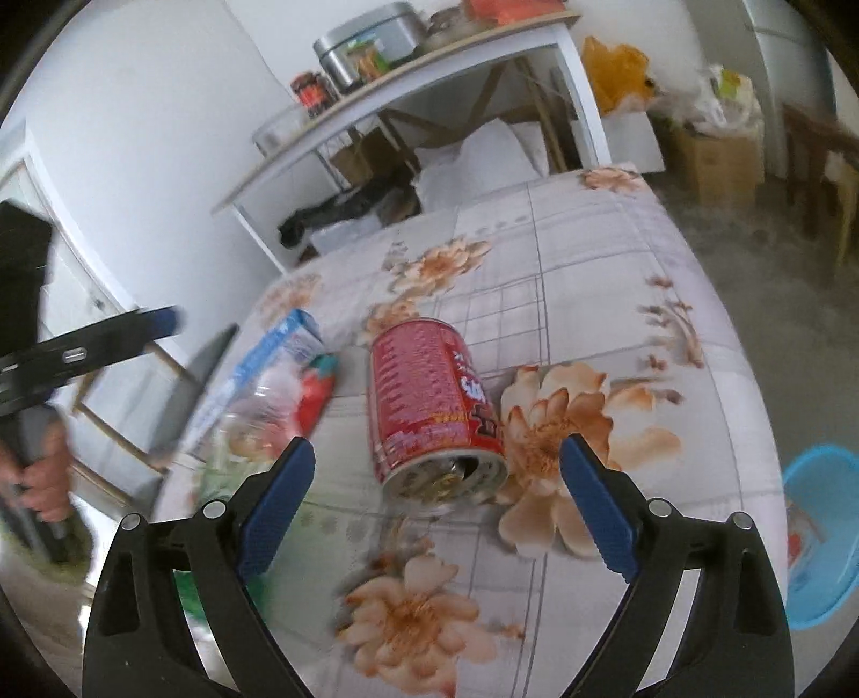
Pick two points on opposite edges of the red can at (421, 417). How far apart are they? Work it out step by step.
True size ~ 5.7 cm
Edges: (370, 426), (491, 405)
Apparent size = sqrt((491 - 370)**2 + (426 - 405)**2) = 123 px
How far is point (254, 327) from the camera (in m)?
0.527
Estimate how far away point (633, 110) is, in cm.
93.5
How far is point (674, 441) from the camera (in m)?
0.130
